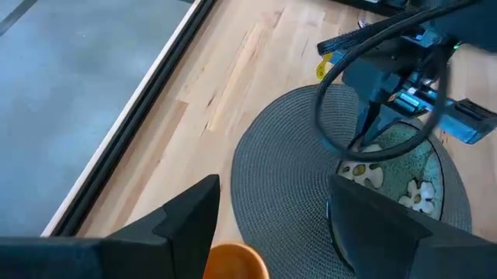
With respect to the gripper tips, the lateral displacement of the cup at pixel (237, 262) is 2.5cm left.
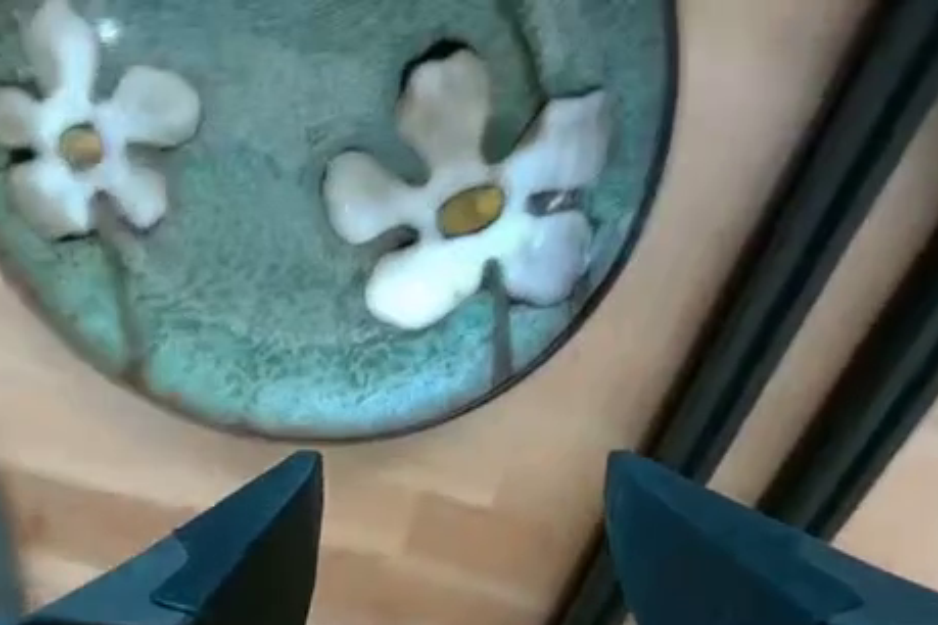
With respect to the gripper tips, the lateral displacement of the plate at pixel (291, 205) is 5.0cm left.
